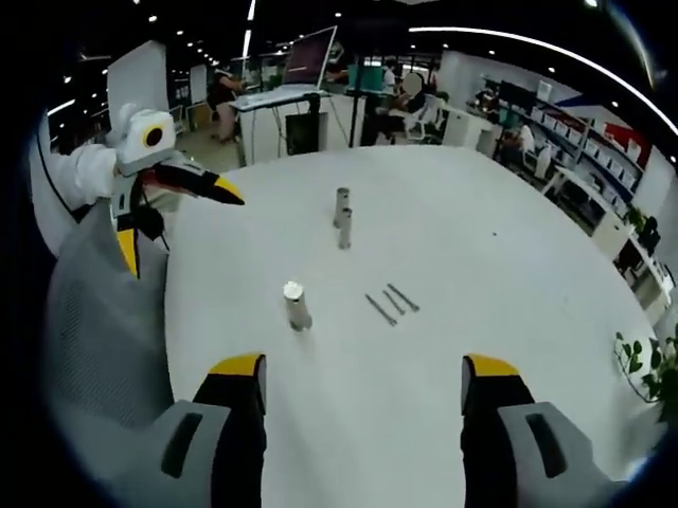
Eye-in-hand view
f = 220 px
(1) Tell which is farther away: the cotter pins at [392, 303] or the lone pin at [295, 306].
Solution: The cotter pins
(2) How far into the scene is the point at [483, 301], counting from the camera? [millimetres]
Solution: Around 278 millimetres
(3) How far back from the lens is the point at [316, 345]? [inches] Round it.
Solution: Around 9 inches
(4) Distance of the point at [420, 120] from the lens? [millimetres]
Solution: Around 2066 millimetres
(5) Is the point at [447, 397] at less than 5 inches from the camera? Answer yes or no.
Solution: No
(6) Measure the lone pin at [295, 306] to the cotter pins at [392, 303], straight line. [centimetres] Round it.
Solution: Around 12 centimetres
